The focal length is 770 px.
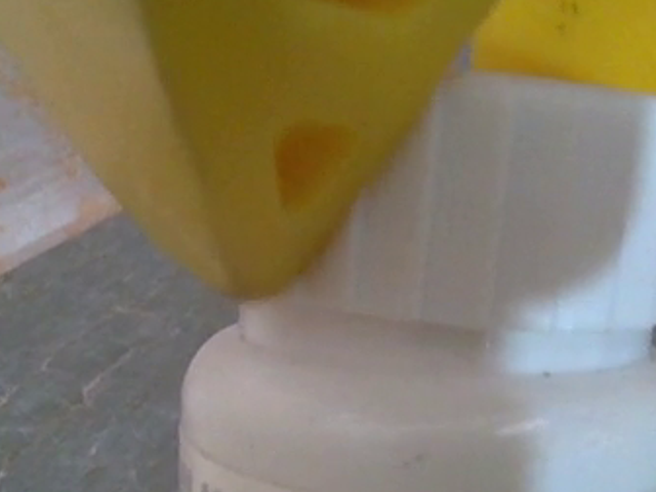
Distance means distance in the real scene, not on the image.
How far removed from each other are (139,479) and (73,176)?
0.292 m

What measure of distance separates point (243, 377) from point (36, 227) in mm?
510

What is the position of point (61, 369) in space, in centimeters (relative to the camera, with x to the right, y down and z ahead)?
(-12.7, 6.0, 38.1)

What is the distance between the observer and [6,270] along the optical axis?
49.7cm

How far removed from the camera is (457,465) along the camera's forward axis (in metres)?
0.049

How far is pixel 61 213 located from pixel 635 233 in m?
0.529

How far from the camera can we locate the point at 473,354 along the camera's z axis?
0.053 m

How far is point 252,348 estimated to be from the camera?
0.061 metres

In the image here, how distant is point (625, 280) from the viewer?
5.4 cm

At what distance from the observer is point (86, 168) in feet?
1.799

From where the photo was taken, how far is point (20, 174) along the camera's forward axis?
51.9 centimetres

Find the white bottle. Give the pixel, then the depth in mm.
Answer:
[436,467], 49 mm

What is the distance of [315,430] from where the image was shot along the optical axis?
0.052 meters

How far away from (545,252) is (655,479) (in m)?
0.019

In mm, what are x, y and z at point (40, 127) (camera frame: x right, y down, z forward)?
(-185, -76, 522)
